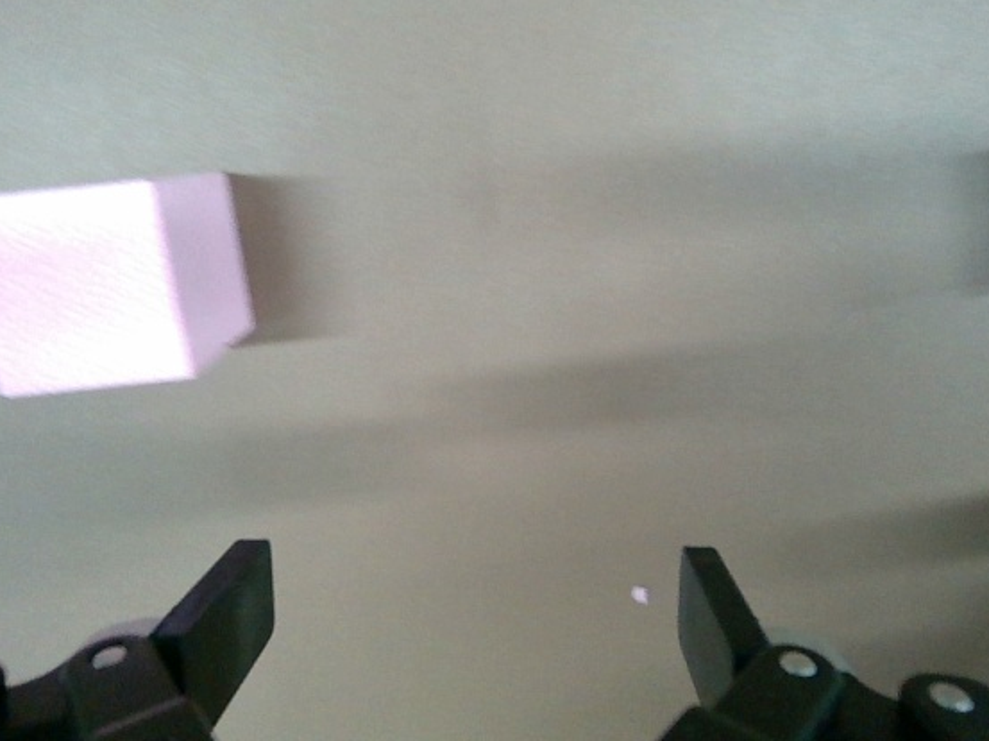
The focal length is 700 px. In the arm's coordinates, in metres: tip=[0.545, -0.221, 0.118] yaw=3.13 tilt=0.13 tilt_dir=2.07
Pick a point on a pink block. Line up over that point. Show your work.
Pink block: at (104, 285)
Where the gripper would land: (475, 411)
Offset right in the picture ≈ -0.107 m
Offset up in the picture ≈ 0.065 m
Picture right, in the arm's axes = (cos(yaw), sin(yaw)) = (cos(3.13), sin(3.13)) = (-1.000, 0.012)
Picture up, in the arm's axes = (-sin(yaw), cos(yaw)) = (-0.012, -1.000)
Move = offset right × picture right + offset up × picture up = -0.107 × (-1.000, 0.012) + 0.065 × (-0.012, -1.000) = (0.106, -0.066) m
Goal = tip + move = (0.545, -0.221) + (0.106, -0.066) = (0.651, -0.287) m
Length of the move = √(0.106² + (-0.066)²) = 0.125 m
Lined up already (within 0.02 m)? 0.125 ≥ 0.02, so no
